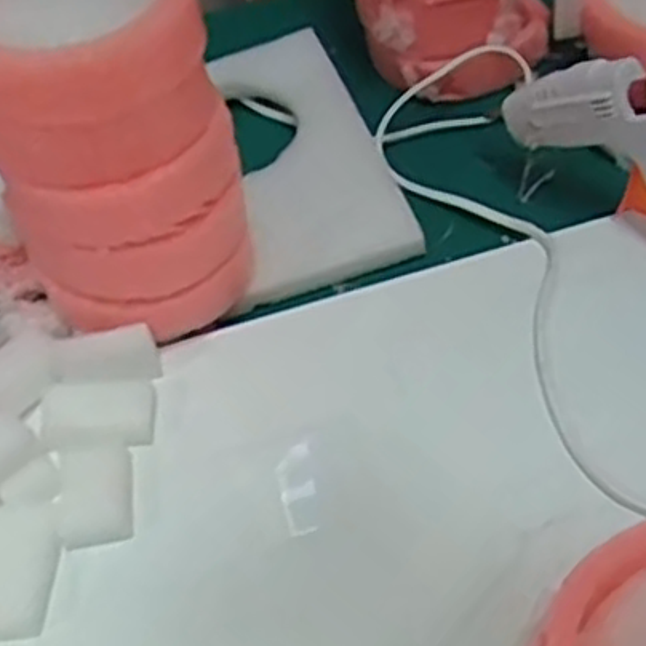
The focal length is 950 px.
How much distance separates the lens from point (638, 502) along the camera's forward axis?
376mm

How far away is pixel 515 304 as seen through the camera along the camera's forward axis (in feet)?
1.493

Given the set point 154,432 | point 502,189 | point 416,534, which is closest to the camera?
point 416,534

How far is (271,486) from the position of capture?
0.405 meters

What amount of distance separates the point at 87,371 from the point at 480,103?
0.279 m

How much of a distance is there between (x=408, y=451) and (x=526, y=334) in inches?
3.34

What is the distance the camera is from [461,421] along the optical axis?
0.416 m

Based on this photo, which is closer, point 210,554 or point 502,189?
point 210,554

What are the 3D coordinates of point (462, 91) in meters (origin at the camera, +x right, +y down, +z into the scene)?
(0.084, -0.134, 0.568)

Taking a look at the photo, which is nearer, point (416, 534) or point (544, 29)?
point (416, 534)

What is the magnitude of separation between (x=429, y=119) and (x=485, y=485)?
0.247 meters

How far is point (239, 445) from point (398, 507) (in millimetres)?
76

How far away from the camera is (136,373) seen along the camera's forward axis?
0.443 meters

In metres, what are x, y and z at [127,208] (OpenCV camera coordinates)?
(-0.078, -0.045, 0.406)

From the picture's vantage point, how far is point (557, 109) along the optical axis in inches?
18.00

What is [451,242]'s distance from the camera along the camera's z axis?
19.86 inches

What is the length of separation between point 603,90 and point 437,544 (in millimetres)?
217

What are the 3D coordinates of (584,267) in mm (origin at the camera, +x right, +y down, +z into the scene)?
(129, -27, 463)

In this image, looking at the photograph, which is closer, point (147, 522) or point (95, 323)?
point (147, 522)

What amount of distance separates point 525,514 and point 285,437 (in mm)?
109

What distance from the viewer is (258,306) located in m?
0.488

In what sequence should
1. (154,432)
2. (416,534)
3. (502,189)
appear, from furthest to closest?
(502,189)
(154,432)
(416,534)

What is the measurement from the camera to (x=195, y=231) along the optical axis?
0.428 metres
